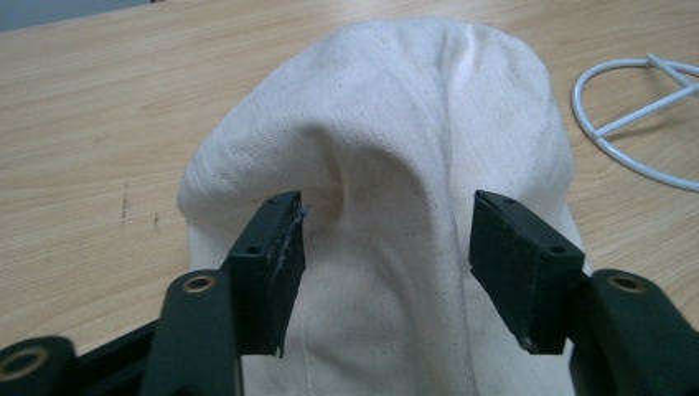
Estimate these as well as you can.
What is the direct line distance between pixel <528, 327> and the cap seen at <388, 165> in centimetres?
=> approx. 5.2 centimetres
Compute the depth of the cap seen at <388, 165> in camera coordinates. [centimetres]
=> approx. 10.0 centimetres
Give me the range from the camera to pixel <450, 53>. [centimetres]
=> approx. 15.3 centimetres
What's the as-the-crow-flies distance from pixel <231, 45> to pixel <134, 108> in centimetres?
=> approx. 10.6 centimetres
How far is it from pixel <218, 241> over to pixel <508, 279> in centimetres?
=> approx. 11.4 centimetres
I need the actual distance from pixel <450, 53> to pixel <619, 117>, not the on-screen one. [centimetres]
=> approx. 18.6 centimetres
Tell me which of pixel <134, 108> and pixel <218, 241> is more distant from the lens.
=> pixel <134, 108>
